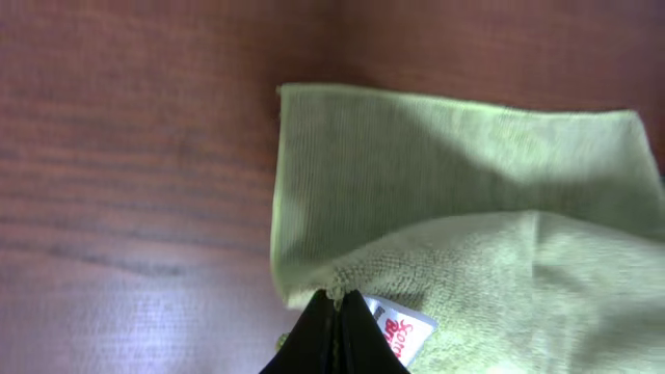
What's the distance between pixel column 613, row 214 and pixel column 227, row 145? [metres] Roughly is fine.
They're about 0.29 metres apart.
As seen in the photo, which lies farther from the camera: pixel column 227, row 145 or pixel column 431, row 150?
Pixel column 431, row 150, by depth.
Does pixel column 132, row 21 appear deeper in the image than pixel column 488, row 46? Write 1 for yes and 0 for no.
0
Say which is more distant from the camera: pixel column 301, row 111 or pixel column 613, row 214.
Pixel column 613, row 214 is further.
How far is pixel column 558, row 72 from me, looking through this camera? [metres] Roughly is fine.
Depth: 0.25 metres.
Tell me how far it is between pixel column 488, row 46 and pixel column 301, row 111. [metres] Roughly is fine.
I get 0.14 metres.
